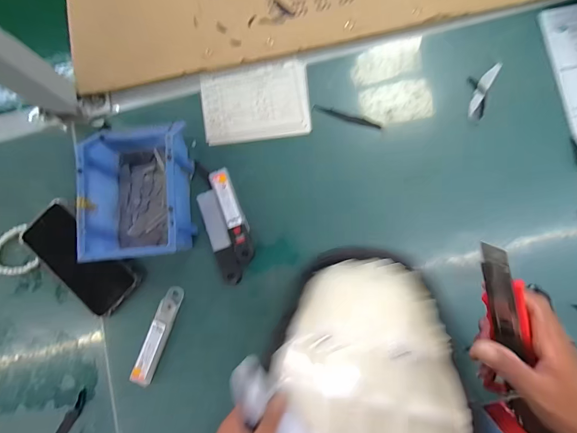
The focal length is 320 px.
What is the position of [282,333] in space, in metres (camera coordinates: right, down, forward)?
(-0.006, 0.120, 0.324)

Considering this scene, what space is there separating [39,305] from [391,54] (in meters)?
0.60

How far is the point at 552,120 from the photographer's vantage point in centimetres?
43.3

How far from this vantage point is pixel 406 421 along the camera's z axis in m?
0.29

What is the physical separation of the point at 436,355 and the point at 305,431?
0.16 meters

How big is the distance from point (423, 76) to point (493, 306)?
1.103 feet

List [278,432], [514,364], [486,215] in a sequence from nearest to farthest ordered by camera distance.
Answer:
[514,364], [278,432], [486,215]

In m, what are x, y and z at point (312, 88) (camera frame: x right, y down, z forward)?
(0.035, -0.182, 0.469)

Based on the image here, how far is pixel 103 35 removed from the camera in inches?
19.23

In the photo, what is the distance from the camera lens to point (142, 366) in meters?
0.42

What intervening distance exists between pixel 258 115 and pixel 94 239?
266 mm

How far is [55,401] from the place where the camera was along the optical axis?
43.4 cm

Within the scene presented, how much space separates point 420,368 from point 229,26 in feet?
1.63

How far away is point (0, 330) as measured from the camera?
451mm

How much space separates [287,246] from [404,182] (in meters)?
0.18

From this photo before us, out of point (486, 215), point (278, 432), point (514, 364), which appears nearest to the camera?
point (514, 364)

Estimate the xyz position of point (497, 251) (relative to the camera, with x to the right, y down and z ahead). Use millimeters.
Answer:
(159, 27, 240)

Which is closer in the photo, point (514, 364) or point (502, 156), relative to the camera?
point (514, 364)

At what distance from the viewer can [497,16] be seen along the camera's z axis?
456 mm

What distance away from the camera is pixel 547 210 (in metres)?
0.42

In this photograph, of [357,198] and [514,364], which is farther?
[357,198]

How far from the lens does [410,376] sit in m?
0.29

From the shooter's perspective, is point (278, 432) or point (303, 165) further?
point (303, 165)
